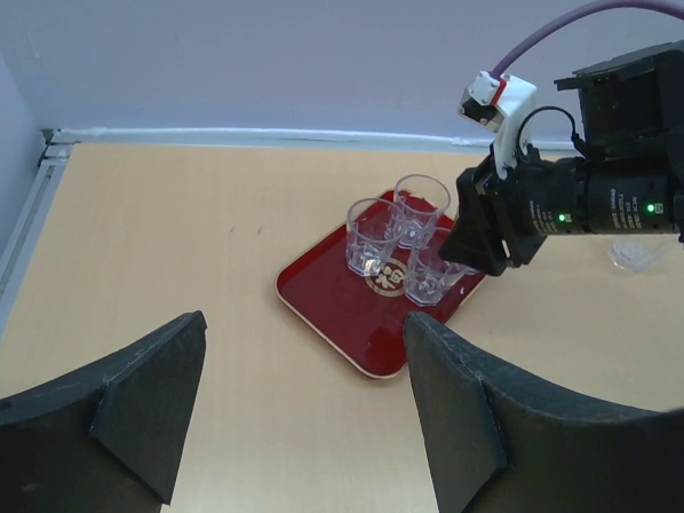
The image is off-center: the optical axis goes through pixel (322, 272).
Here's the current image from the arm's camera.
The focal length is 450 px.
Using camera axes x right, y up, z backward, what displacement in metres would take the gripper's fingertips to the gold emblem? 0.078, 0.004, -0.361
